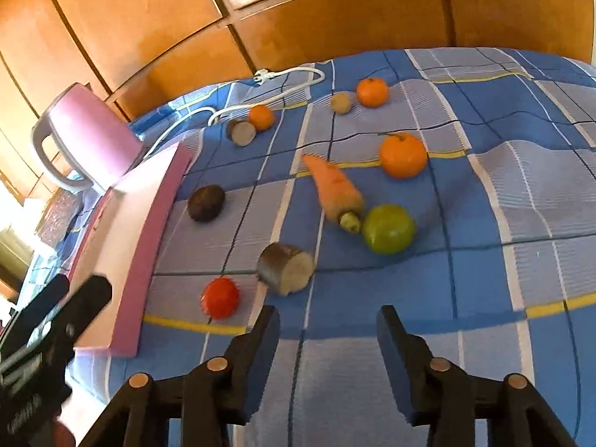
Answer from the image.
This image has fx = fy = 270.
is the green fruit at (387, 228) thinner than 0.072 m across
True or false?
true
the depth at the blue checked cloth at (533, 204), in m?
Maybe 0.160 m.
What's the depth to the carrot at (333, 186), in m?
Its depth is about 0.201 m.
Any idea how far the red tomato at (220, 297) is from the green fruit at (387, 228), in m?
Somewhere around 0.120 m.
